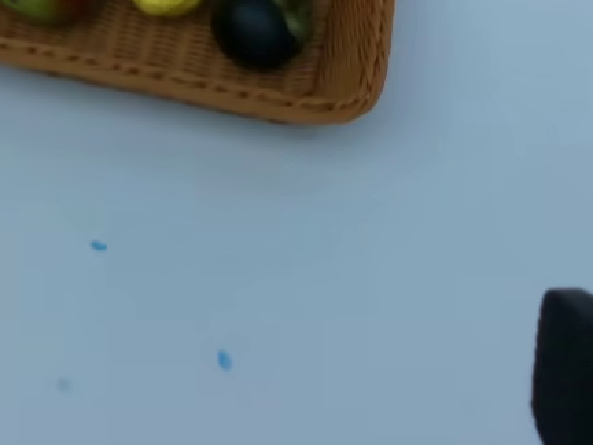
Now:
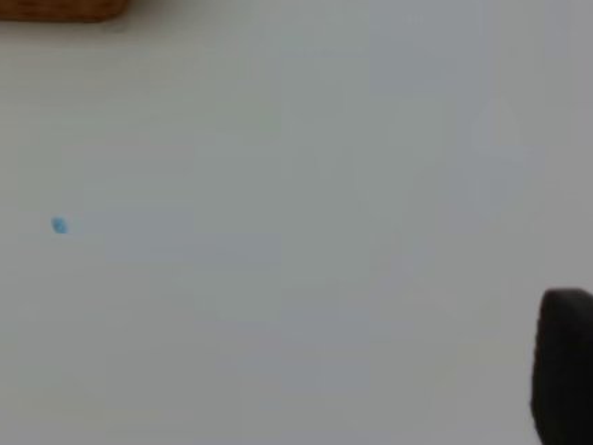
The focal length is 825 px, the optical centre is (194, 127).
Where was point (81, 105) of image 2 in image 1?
[260, 232]
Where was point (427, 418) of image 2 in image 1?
out of view
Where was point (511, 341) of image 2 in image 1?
out of view
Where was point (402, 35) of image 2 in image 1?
out of view
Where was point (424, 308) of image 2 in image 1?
out of view
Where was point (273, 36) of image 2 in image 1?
[461, 180]
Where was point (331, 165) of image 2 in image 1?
[498, 355]
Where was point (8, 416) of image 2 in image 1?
out of view
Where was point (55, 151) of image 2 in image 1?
[230, 284]
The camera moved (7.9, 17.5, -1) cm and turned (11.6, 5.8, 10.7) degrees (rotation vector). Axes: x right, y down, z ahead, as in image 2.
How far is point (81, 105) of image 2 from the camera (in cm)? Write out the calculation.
Match in image 1: (260, 232)
Lens distortion: small
Corrected for the turn = (260, 232) rotated by (-11.6, -5.8, -10.7) degrees = (213, 400)
Shift in y = 400 - 105 = 295 px
Pixels from centre = 400 - 127 = 273 px
Depth = (focal length * move down - pixels from centre * move ahead) / shift = (825 * 17.5 - 273 * (-1)) / 295 = (14437.5 - (-273)) / 295 = 14710.5 / 295 = 49.9 cm
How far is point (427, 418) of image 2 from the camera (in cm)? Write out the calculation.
Match in image 1: out of view, so can't triangulate
Depth ≈ 37.9 cm
